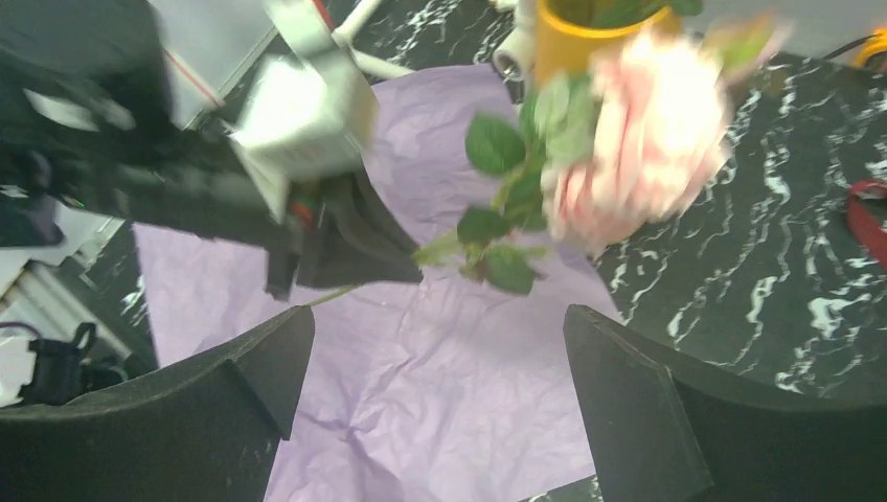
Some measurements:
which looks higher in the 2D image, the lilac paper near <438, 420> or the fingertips the fingertips
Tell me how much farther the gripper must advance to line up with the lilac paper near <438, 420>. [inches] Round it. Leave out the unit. 3
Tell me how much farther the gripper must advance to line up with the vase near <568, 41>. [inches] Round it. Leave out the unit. 8
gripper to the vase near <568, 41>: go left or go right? right
